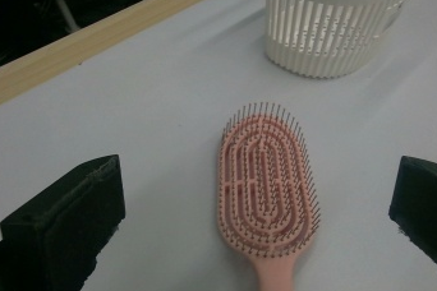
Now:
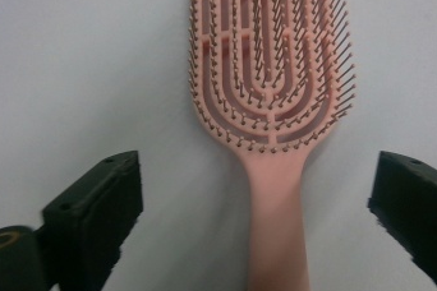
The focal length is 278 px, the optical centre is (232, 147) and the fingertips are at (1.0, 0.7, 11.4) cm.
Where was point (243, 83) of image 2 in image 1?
[252, 212]
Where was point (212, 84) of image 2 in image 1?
[231, 213]
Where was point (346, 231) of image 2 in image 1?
out of view
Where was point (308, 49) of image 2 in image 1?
[291, 192]
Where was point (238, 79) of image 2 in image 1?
[248, 210]
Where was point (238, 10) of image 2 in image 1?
[247, 169]
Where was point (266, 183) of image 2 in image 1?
[269, 276]
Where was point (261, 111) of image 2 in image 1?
[263, 230]
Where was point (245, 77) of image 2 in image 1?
[253, 208]
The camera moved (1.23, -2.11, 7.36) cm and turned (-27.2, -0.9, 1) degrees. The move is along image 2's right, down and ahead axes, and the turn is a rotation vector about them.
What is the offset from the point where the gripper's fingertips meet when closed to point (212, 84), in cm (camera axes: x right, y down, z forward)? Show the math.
Match in image 1: (231, 213)
Lens distortion: small
Without the rotation = (231, 213) rotated by (27.2, 0.9, -1) degrees = (235, 78)
Parallax in x = 235 - 212 = 23 px
Pixels from centre = 235 - 232 = 3 px
Depth = (focal length × move right - pixels from centre × move ahead) / parallax = (278 × 1.23 - 3 × 7.36) / 23 = (341.94 - 22.08) / 23 = 319.86 / 23 = 13.9 cm
Right of the camera = (x - centre x) × depth / focal length = (212 - 232) × 13.9 / 278 = -1.0 cm
Down from the camera = (y - centre y) × depth / focal length = (84 - 147) × 13.9 / 278 = -3.2 cm
From the fingertips = (right, down, depth) - fingertips = (-1.0, -3.2, 13.9) - (1.0, 0.7, 11.4) = (-2.0, -3.9, 2.5) cm
Would closing now pinch that exact spot? no
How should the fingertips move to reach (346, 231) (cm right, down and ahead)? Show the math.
Match in image 1: out of view, so can't triangulate
Depth by eye ≈ 13.3 cm
Right of the camera = (x - centre x) × depth / focal length = (346 - 232) × 13.3 / 278 = 5.5 cm
Down from the camera = (y - centre y) × depth / focal length = (231 - 147) × 13.3 / 278 = 4.0 cm
From the fingertips = (right, down, depth) - fingertips = (5.5, 4.0, 13.3) - (1.0, 0.7, 11.4) = (4.5, 3.3, 1.9) cm
Would closing now pinch that exact spot? no
